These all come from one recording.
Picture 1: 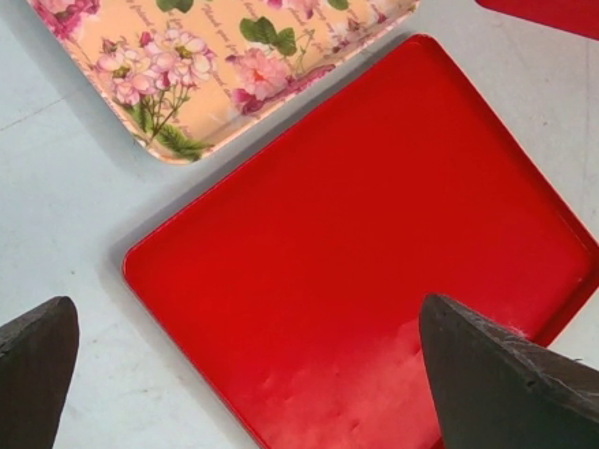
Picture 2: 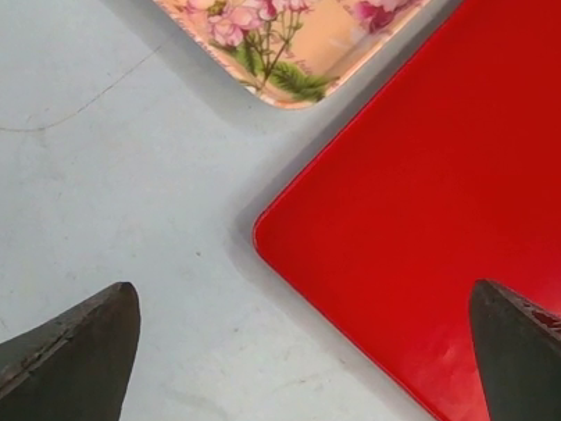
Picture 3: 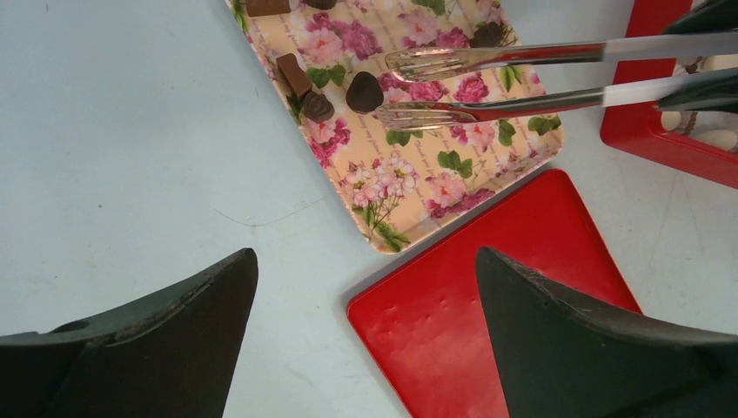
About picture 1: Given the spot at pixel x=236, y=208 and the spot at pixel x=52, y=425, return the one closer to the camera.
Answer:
the spot at pixel x=52, y=425
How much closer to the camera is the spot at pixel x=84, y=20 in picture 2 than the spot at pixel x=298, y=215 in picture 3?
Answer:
47mm
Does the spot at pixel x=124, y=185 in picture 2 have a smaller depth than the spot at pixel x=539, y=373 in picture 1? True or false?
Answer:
false
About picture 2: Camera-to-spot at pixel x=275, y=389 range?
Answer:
259mm
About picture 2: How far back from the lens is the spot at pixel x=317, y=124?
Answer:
275mm
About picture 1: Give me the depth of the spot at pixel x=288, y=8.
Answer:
365mm
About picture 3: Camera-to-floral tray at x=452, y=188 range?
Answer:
349mm
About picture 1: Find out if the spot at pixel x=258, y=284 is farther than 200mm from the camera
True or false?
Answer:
true
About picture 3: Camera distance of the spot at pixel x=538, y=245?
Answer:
363mm
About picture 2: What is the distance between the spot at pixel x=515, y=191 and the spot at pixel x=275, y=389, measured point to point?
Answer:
141mm
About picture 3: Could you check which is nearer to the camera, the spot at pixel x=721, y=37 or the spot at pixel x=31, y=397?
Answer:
the spot at pixel x=31, y=397
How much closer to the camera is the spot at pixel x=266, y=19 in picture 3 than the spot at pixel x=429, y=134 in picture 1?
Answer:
58mm
